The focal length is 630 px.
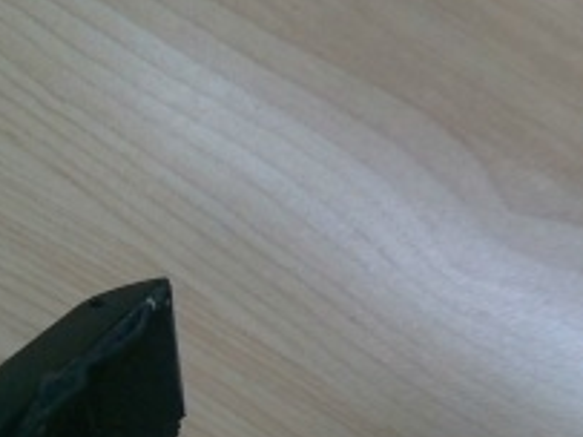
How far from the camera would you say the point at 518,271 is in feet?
0.567

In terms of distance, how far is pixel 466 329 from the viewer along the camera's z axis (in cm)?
17.0

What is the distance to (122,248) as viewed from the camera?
0.197 metres

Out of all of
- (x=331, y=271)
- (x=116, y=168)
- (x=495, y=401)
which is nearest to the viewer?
(x=495, y=401)

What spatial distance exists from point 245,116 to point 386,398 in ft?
0.322

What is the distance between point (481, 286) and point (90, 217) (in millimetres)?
119

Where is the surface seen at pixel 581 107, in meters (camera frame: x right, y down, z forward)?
(0.091, -0.035, 0.188)

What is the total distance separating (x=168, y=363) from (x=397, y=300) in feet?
0.326

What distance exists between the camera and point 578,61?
193 millimetres

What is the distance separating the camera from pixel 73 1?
9.17 inches

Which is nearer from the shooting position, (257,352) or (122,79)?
(257,352)

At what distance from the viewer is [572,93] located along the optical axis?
19.0 cm

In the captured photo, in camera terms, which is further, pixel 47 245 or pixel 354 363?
pixel 47 245

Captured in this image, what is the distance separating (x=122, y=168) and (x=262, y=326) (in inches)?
2.67

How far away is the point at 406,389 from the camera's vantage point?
0.548 ft

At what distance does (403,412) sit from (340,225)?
0.058m

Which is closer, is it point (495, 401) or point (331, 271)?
point (495, 401)

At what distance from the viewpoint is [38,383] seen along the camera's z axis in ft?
0.220

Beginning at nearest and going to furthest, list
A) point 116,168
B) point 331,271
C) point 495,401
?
point 495,401 → point 331,271 → point 116,168

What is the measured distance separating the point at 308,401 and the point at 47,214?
0.098 m

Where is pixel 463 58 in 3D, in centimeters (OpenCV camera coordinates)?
(5.6, -5.2, 20.1)

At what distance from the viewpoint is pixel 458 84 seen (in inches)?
7.78

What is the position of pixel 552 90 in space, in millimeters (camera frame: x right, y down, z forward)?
(83, -41, 191)
